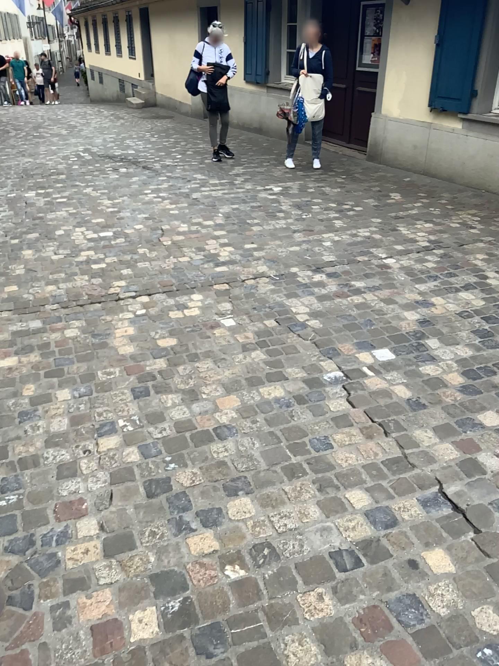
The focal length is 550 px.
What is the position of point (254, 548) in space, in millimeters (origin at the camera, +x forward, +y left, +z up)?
(1737, -20, -699)

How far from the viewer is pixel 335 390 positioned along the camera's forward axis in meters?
2.52

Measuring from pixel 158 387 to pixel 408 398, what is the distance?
1124 millimetres

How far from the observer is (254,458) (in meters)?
2.12

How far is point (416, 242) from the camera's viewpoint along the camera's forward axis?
4328 millimetres

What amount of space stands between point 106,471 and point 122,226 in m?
3.04

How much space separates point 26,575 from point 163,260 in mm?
2613

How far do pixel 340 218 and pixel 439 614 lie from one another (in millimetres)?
3798

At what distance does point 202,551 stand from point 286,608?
32 cm

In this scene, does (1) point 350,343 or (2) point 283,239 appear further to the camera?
(2) point 283,239

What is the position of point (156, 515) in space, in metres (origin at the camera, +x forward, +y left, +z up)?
(1.86, 0.31, -0.63)

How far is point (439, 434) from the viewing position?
225cm

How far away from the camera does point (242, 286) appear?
352cm

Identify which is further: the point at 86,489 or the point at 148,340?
the point at 148,340

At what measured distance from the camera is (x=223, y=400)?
244 cm

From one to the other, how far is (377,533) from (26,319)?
2.26 metres

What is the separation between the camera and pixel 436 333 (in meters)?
2.98

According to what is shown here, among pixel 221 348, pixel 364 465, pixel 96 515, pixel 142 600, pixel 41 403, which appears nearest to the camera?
pixel 142 600

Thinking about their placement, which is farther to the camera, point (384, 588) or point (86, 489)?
point (86, 489)

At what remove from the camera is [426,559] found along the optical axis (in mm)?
1703

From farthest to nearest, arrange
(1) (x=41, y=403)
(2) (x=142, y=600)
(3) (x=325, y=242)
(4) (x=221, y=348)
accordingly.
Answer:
(3) (x=325, y=242) → (4) (x=221, y=348) → (1) (x=41, y=403) → (2) (x=142, y=600)

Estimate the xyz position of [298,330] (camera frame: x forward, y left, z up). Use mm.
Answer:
(2998, -273, -25)

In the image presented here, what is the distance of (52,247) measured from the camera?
425cm
